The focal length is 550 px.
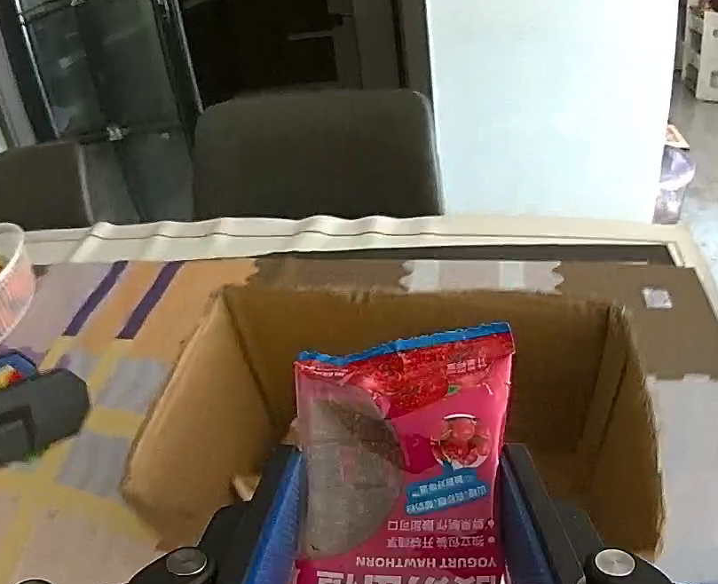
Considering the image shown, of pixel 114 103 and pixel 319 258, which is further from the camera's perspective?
pixel 114 103

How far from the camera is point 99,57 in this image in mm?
1575

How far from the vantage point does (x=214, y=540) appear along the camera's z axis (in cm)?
8.5

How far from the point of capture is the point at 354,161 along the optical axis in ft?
2.458

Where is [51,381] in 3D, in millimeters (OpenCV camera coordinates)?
(-81, 22, 125)

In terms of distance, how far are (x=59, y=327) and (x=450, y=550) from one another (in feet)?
2.020

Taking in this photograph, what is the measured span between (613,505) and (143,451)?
9.42 inches

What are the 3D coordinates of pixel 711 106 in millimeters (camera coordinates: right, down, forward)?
(2197, -1209, 2794)

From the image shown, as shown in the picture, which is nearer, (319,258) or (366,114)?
(319,258)

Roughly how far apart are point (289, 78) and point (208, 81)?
1847 millimetres

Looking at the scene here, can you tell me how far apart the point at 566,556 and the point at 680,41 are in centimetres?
400.4

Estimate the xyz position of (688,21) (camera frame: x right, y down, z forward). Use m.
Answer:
(2.101, -1.801, 2.778)

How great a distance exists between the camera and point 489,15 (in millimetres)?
1143

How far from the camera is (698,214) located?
1.884 meters

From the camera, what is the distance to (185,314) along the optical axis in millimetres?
566

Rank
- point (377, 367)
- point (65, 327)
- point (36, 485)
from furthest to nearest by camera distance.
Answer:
point (65, 327)
point (36, 485)
point (377, 367)

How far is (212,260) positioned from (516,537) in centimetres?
59.9

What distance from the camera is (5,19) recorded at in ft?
4.860

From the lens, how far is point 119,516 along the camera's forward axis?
14.86 inches

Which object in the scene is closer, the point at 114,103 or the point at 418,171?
the point at 418,171

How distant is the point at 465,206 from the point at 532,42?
49.7 centimetres

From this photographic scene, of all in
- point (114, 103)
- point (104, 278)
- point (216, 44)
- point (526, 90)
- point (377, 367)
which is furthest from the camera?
point (216, 44)

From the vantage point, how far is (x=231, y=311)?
333 mm
